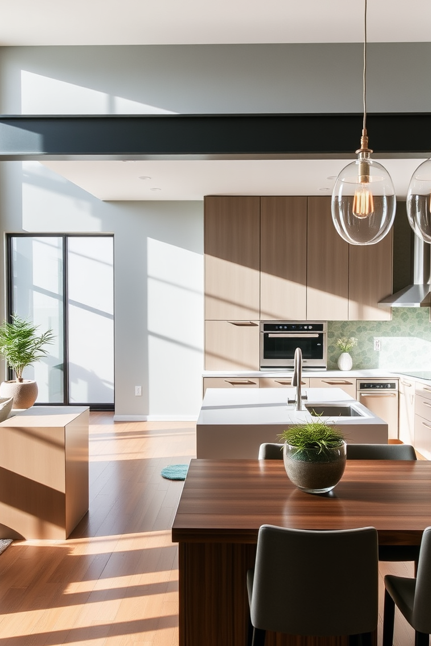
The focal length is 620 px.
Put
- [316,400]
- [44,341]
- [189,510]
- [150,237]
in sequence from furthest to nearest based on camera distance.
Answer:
1. [150,237]
2. [44,341]
3. [316,400]
4. [189,510]

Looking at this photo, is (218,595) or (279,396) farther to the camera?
(279,396)

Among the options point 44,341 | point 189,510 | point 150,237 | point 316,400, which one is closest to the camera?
point 189,510

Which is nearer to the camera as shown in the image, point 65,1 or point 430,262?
point 65,1

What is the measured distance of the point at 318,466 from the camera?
2.28m

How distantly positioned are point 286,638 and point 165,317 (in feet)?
18.9

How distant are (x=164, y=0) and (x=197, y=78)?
0.69m

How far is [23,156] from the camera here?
4.75 m

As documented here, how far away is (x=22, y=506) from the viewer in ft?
13.3

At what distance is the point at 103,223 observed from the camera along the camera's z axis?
25.5ft

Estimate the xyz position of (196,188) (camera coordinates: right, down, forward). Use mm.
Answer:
(-205, -1431, 6649)

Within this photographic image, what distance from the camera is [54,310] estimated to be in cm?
830

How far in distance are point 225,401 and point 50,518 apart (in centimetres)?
143

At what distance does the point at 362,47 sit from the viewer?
529 centimetres

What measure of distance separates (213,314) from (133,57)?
2931mm

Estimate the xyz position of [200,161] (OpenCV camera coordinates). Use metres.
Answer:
(-0.13, -1.34, 5.22)

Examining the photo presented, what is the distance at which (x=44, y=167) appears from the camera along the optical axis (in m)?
7.63

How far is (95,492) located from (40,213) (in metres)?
3.90

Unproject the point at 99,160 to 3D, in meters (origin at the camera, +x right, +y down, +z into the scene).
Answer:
(-0.94, -1.31, 5.09)

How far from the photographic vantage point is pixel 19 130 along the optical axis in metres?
4.70

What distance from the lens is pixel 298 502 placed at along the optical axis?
2.25 m

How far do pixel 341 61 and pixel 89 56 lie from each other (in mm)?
2059

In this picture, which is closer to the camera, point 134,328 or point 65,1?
point 65,1
